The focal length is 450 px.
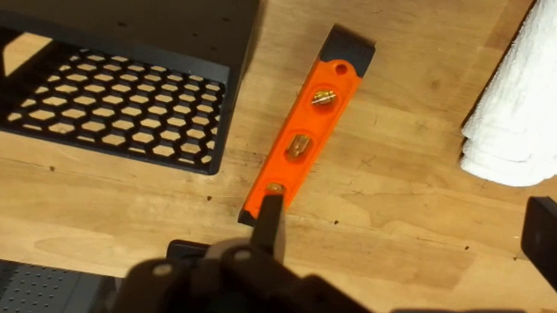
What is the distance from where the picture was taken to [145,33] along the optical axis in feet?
0.825

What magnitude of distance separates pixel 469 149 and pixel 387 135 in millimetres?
78

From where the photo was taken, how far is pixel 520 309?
22.50 inches

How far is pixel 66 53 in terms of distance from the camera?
354mm

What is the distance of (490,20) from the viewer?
1.163 feet

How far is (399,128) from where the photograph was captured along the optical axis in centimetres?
41.9

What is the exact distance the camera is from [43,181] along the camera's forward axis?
0.476m

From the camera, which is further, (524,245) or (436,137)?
(436,137)

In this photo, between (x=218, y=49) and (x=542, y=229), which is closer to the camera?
(x=542, y=229)

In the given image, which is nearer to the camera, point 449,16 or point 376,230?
point 449,16

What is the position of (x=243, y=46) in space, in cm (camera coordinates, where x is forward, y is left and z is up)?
(27.1, 2.1, 6.6)

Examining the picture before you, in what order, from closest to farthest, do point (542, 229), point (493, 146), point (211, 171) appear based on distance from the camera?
point (542, 229) < point (211, 171) < point (493, 146)

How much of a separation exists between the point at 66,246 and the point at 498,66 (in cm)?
48.9

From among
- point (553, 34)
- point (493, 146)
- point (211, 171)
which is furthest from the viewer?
point (493, 146)

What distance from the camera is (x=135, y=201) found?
48.7 cm

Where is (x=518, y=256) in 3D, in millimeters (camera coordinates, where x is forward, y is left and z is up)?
(513, -286, -120)

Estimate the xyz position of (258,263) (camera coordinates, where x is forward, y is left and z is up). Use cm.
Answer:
(11.3, 0.5, -2.7)

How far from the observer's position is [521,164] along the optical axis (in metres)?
0.407

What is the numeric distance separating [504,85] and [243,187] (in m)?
0.269

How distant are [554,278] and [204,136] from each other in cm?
23.8

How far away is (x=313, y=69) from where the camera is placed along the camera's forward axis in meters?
0.383

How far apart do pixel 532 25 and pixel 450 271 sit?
1.026 feet

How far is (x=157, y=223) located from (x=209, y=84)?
195mm
